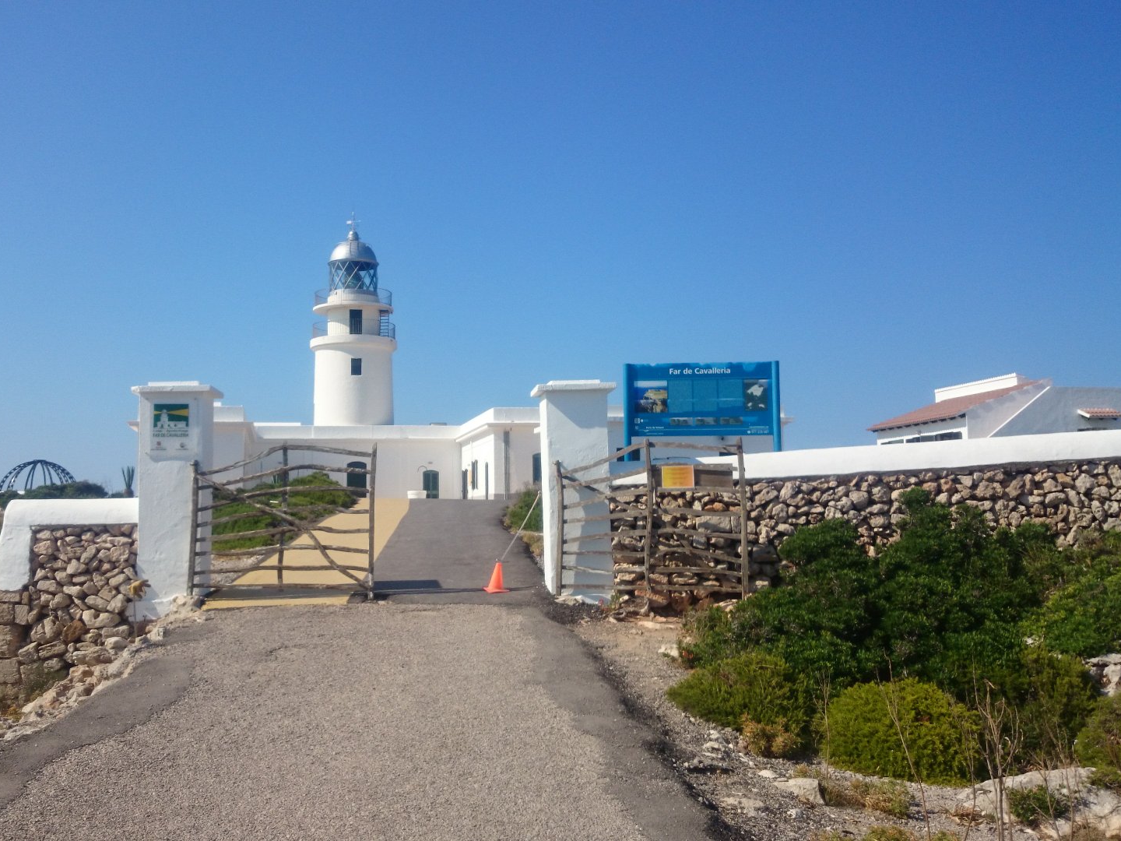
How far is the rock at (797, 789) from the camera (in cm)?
643.8
